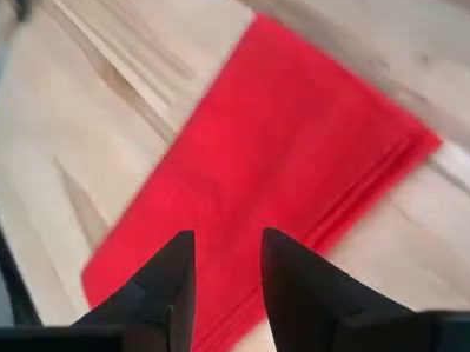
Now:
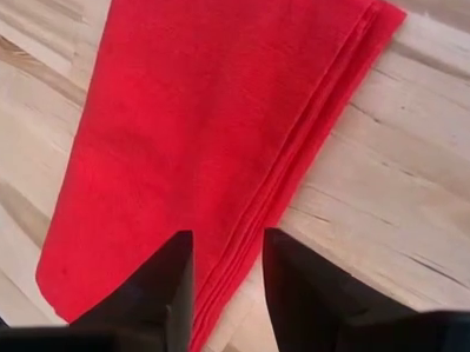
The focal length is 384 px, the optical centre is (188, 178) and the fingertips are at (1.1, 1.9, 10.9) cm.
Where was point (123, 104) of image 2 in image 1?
[204, 149]
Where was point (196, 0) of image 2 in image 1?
[285, 90]
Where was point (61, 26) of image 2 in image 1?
[171, 79]
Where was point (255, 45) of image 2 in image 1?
[321, 133]
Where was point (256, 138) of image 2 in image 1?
[303, 204]
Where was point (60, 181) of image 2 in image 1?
[131, 199]
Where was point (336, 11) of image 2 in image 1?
[388, 126]
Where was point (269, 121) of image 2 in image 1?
[317, 193]
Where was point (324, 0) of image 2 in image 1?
[381, 116]
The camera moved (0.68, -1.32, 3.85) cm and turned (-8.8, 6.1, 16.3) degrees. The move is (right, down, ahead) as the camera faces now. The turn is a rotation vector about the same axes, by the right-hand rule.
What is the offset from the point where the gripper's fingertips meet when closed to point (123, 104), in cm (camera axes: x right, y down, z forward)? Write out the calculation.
Same point in image 1: (204, 149)
Lens distortion: small
Corrected for the turn = (204, 149) rotated by (8.8, -6.1, -16.3) degrees = (146, 92)
Shift in x = 146 − 123 = 23 px
Pixels from centre = 146 − 188 = -42 px
Depth = (focal length × move right − pixels from centre × move ahead) ÷ shift = (384 × 0.68 − (-42) × 3.85) ÷ 23 = (261.12 − (-161.7)) ÷ 23 = 422.82 ÷ 23 = 18.4 cm
Right of the camera = (x − centre x) × depth ÷ focal length = (123 − 188) × 18.4 ÷ 384 = -3.1 cm
Down from the camera = (y − centre y) × depth ÷ focal length = (104 − 178) × 18.4 ÷ 384 = -3.5 cm
From the fingertips = (right, down, depth) − fingertips = (-3.1, -3.5, 18.4) − (1.1, 1.9, 10.9) = (-4.2, -5.4, 7.5) cm
If I closed now, would that point be between the fingertips? no
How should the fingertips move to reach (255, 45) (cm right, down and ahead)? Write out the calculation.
Same point in image 1: (321, 133)
Lens distortion: small
Corrected for the turn = (321, 133) rotated by (8.8, -6.1, -16.3) degrees = (255, 44)
Shift in y = 44 − 45 = -1 px, too small to triangulate
Depth by eye ≈ 14.3 cm
Right of the camera = (x − centre x) × depth ÷ focal length = (255 − 188) × 14.3 ÷ 384 = 2.5 cm
Down from the camera = (y − centre y) × depth ÷ focal length = (45 − 178) × 14.3 ÷ 384 = -5.0 cm
From the fingertips = (right, down, depth) − fingertips = (2.5, -5.0, 14.3) − (1.1, 1.9, 10.9) = (1.4, -6.9, 3.4) cm
If I closed now, would that point be between the fingertips? no
